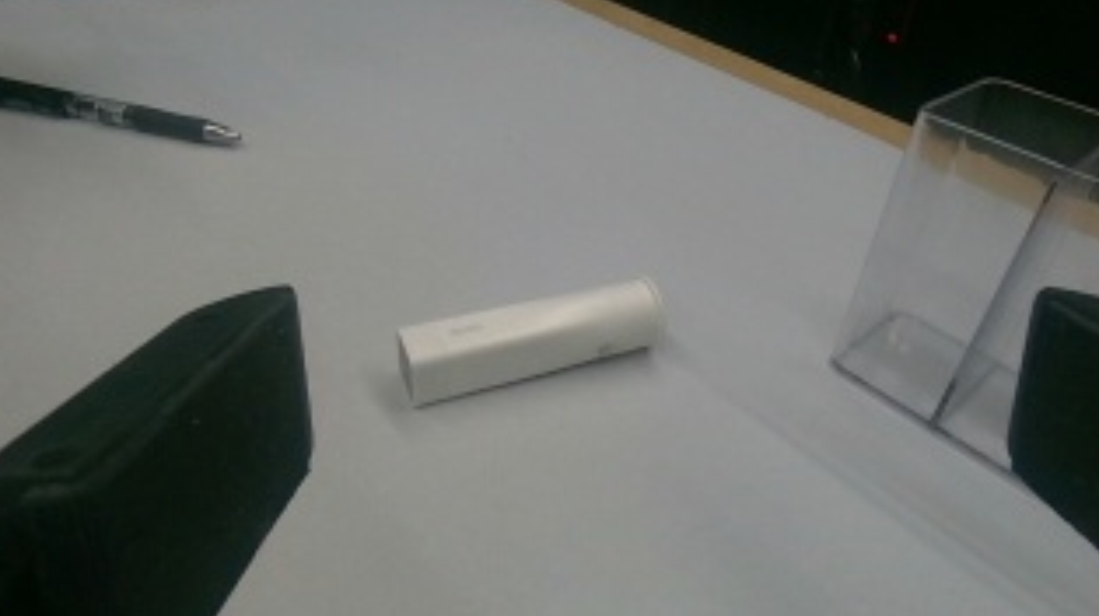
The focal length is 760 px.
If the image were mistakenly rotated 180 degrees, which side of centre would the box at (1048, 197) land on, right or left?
left

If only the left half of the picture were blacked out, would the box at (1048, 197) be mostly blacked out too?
no

